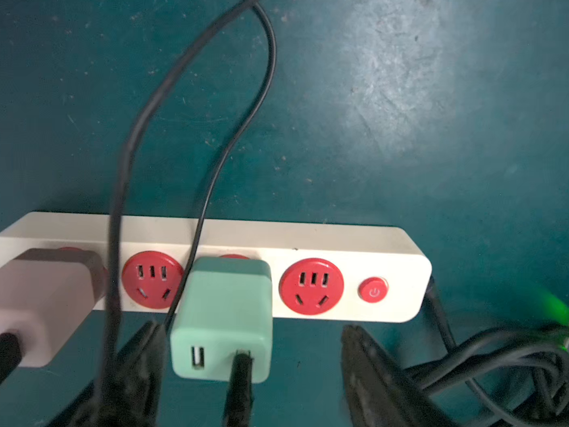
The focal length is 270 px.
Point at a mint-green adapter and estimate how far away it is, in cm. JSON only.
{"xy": [223, 310], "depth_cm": 10.8}
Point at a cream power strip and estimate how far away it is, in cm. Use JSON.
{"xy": [333, 244], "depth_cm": 15.2}
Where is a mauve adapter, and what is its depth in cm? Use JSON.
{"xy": [26, 306], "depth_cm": 10.5}
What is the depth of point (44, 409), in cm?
23.3
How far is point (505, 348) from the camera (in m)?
0.170
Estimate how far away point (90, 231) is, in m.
0.151
